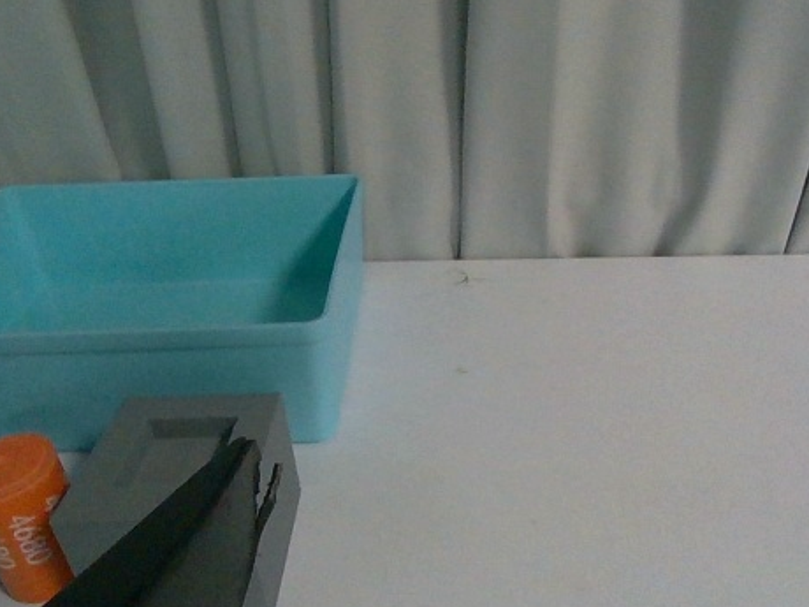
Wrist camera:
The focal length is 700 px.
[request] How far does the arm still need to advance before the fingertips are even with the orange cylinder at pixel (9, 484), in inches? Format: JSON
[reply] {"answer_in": 7.0}
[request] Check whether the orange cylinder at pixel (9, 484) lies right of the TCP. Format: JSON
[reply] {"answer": false}
